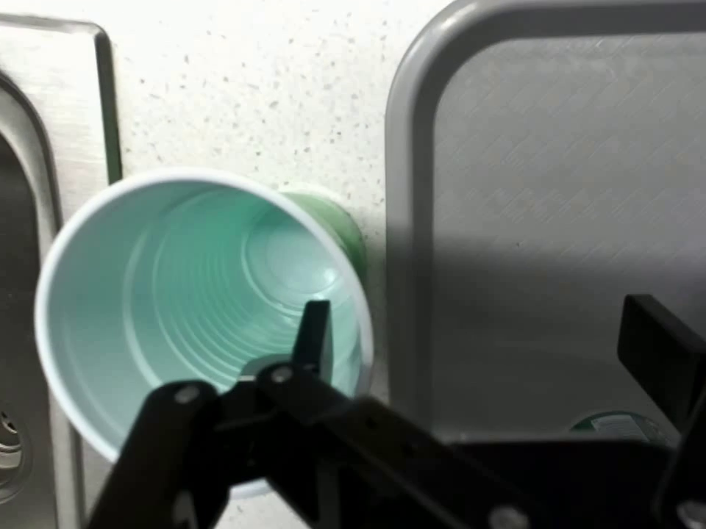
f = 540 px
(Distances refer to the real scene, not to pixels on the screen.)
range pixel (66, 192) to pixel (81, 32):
0.075 metres
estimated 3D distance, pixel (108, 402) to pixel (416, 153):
0.149 metres
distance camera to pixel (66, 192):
0.268 metres
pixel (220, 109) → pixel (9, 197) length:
0.255 metres
